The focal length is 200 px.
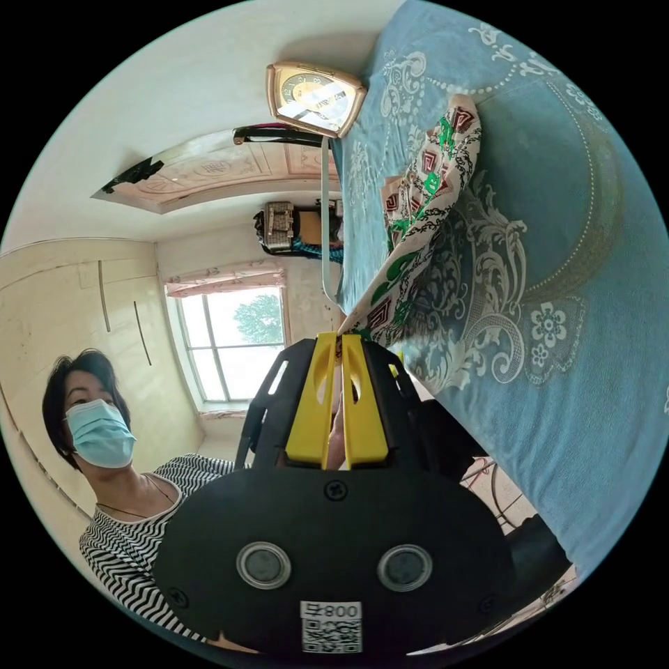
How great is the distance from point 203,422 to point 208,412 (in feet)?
1.288

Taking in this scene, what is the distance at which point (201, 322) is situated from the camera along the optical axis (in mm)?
3453

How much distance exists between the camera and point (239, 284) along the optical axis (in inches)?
119.52

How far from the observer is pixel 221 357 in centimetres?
380.1

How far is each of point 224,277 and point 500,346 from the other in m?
3.627

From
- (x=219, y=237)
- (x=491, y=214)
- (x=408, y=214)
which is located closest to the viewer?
(x=491, y=214)

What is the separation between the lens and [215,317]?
3.447 meters

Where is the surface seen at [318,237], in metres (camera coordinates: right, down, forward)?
(-0.256, -1.339, 2.405)

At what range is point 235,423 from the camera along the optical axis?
12.871 feet

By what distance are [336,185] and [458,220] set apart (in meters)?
2.146

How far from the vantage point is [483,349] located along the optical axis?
21.0cm

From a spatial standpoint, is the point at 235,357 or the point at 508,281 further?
the point at 235,357

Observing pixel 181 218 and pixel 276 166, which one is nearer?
pixel 276 166

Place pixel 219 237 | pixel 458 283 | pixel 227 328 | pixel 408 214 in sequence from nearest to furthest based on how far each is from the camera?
pixel 458 283
pixel 408 214
pixel 219 237
pixel 227 328

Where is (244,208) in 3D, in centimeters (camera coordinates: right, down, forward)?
(-122.1, -172.1, 208.0)

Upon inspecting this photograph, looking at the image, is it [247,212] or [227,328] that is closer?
[247,212]

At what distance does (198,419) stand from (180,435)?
826mm

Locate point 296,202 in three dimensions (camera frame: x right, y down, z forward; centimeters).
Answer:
(-52.1, -173.3, 211.5)

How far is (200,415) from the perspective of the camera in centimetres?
376.6

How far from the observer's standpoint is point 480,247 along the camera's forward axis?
7.73 inches

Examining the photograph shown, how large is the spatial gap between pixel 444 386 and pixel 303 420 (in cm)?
29.7

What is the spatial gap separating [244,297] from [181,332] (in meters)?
1.760

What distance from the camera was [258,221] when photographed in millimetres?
2108
